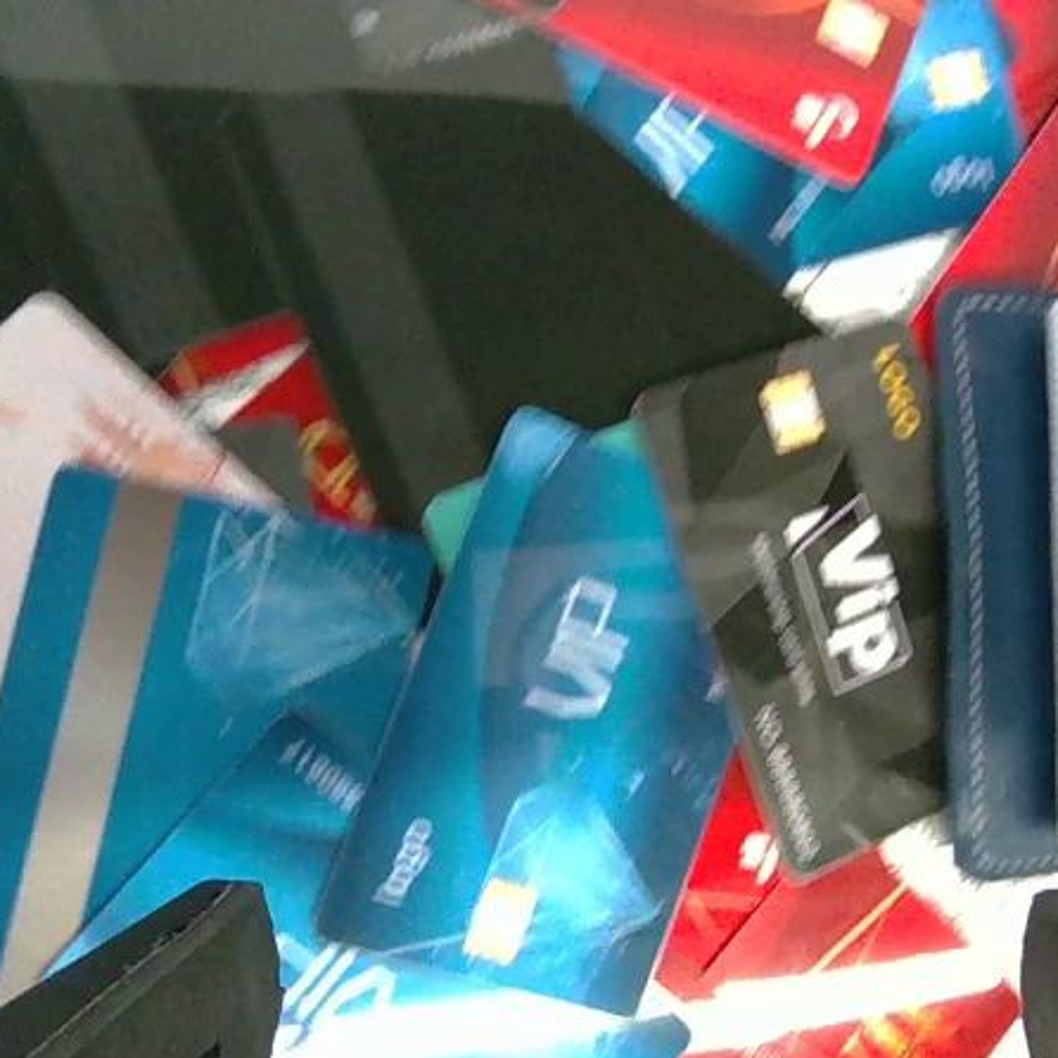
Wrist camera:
Q1. Which way would a fan aimed from the red card located at [788, 65] at the blue VIP card located at [508, 876] push the air, left or right as seen by the camera?
A1. Left.

Q2. To nest the red card located at [788, 65] onto the blue VIP card located at [508, 876], which horizontal direction must the red card located at [788, 65] move as the camera sees it: right or left?
A2. Left.

Q3. Reading the picture downward from its upper edge, which comes last, the red card located at [788, 65] or the blue VIP card located at [508, 876]?
A3. The blue VIP card.

Q4. In OpenGL-style texture coordinates with v = 0 at the bottom of the image, which has the greater v, the black card located at [788, 437] or the blue VIP card located at [508, 876]?
A4. The black card.

